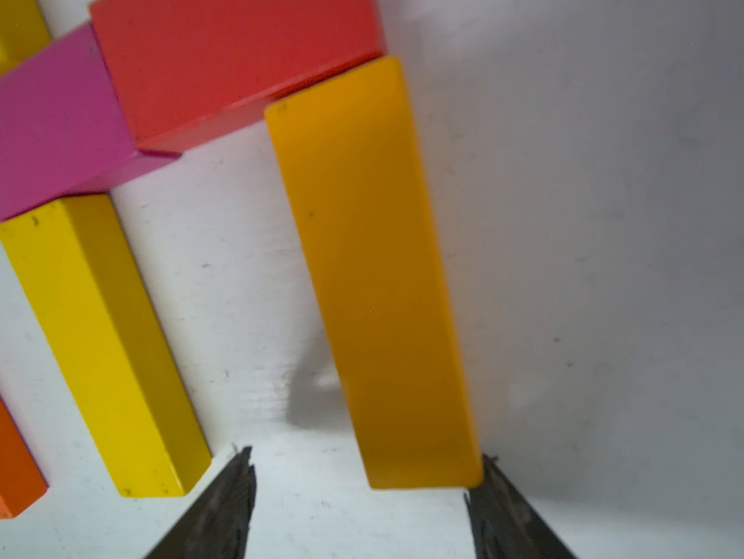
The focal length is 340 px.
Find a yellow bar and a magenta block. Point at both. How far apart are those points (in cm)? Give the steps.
Yellow bar: pixel (342, 127), depth ≈ 6.9 cm
Magenta block: pixel (39, 136), depth ≈ 8.6 cm
Gap in the image plane ≈ 7.9 cm
Depth gap = 8.6 − 6.9 = 1.7 cm
Straight-line distance = √(gap in the image plane² + depth gap²) = √(7.9² + 1.7²) = 8.1 cm
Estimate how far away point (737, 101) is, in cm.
6.6
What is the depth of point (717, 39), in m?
0.063
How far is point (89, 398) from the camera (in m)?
0.108
